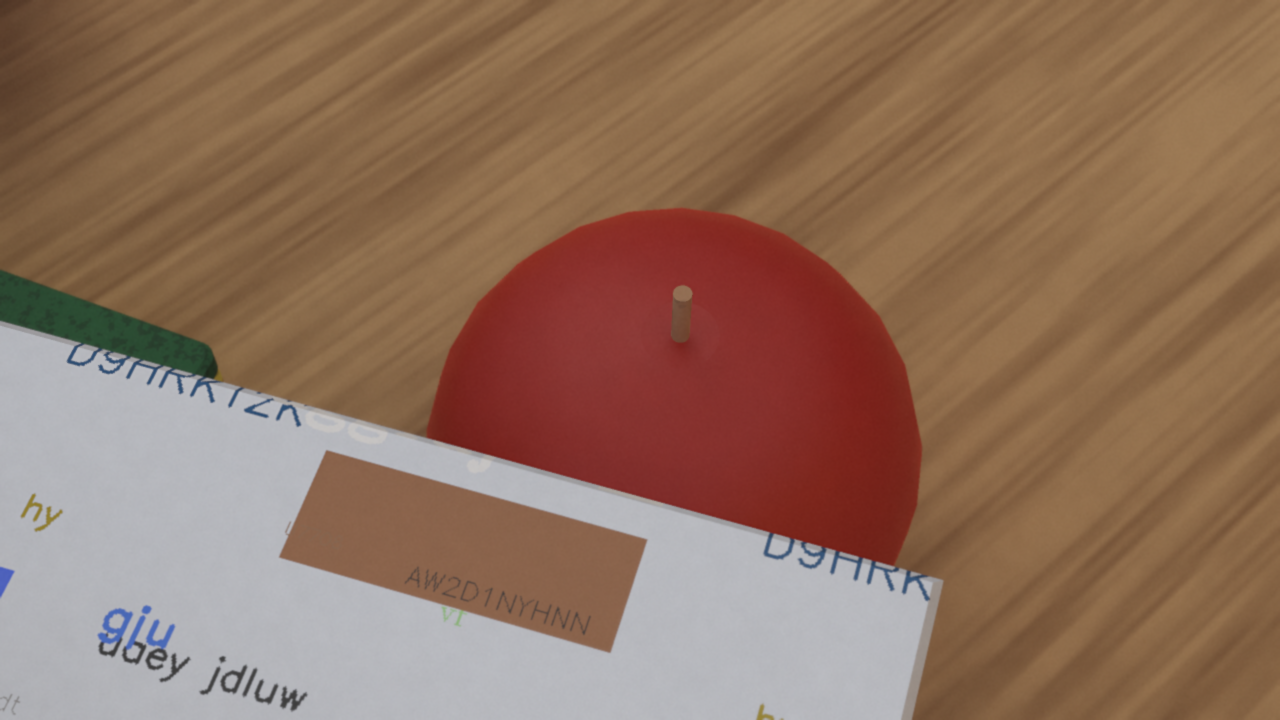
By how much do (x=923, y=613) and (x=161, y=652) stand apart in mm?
57

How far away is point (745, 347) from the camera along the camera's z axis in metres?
0.24

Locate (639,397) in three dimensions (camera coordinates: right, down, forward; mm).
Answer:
(0, 5, 234)

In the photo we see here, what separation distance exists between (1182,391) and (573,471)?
13.2cm

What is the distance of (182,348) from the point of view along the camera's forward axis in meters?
0.28

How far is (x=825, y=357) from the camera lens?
241 millimetres

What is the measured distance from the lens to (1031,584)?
11.55 inches

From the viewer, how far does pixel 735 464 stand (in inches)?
9.13

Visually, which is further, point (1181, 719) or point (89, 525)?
point (1181, 719)

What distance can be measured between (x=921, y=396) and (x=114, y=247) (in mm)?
150

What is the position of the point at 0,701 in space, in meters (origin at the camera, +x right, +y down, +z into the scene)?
(-0.047, 0.025, 0.128)

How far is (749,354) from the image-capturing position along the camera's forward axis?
0.24 m

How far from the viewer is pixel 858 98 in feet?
1.14

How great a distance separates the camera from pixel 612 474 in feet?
0.76

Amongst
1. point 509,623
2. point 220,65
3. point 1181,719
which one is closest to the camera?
point 509,623

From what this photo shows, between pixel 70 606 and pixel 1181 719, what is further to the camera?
pixel 1181 719

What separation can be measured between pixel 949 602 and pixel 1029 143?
0.10m

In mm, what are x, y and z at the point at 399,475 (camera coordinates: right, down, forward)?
(-19, 9, 138)

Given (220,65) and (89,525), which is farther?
(220,65)

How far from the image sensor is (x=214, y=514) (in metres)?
0.14

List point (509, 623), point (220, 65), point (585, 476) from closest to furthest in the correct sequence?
point (509, 623), point (585, 476), point (220, 65)

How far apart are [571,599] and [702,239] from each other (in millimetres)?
123
